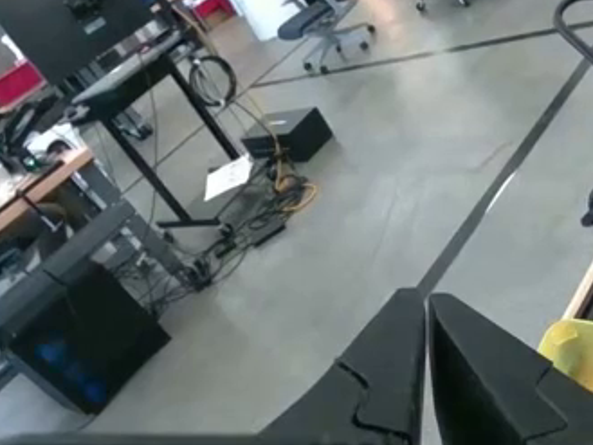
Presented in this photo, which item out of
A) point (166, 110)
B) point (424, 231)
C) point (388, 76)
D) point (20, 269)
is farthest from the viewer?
point (166, 110)

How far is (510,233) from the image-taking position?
2004 mm

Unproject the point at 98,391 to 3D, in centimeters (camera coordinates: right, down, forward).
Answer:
(-84.1, 72.9, 264.2)

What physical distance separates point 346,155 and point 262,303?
3.578 ft

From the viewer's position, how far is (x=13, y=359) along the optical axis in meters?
2.519

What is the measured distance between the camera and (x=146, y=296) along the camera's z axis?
10.202 ft

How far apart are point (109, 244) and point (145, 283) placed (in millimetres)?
271

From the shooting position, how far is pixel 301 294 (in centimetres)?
247.5

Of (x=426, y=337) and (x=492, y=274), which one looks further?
(x=492, y=274)

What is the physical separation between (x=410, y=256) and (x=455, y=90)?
4.278 ft

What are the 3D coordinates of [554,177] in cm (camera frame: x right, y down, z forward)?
(97.0, -16.9, 209.0)

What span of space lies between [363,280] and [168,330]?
3.539 ft

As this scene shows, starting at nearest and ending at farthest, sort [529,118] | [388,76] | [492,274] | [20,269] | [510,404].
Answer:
[510,404], [492,274], [529,118], [20,269], [388,76]

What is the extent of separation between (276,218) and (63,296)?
1071 millimetres

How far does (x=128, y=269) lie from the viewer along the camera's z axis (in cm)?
312.2

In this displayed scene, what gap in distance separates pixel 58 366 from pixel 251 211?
1.254m

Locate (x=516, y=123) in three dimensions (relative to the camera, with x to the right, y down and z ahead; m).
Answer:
(0.992, -0.447, 2.523)

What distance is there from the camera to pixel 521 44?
3.093 meters

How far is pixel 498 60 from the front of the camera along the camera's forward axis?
3.107 meters

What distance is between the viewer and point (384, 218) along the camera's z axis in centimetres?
255.5

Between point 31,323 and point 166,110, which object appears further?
point 166,110

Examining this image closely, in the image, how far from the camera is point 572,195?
196.1 centimetres
